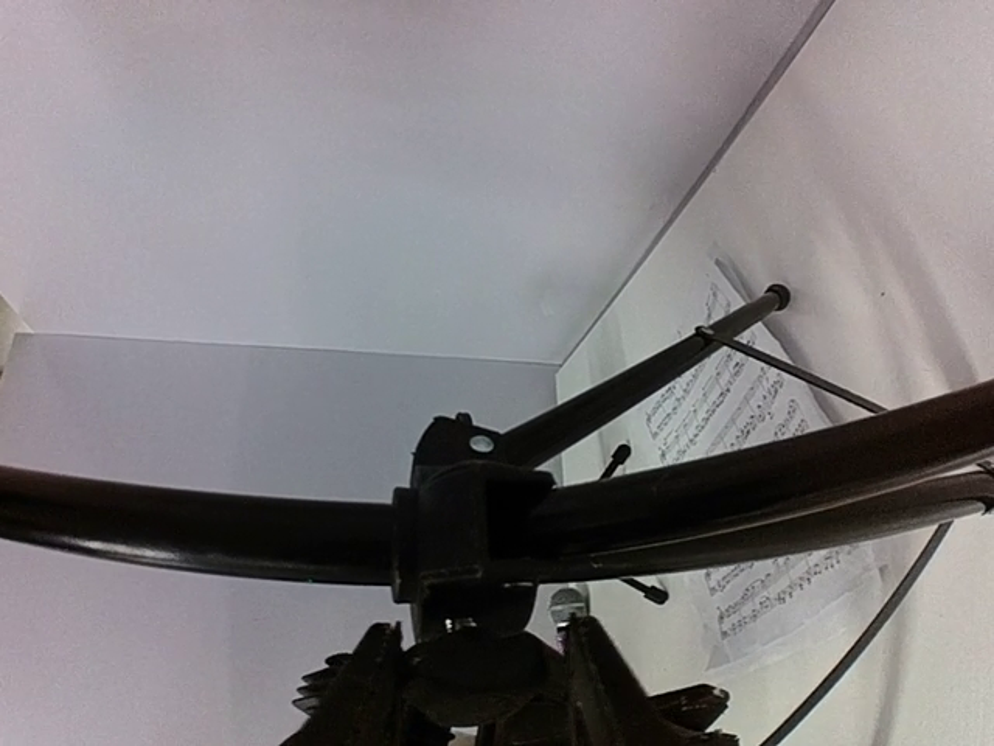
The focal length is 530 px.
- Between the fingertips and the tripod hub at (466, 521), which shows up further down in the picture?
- The fingertips
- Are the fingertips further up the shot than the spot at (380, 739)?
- Yes
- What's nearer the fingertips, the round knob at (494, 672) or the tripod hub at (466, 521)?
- The round knob
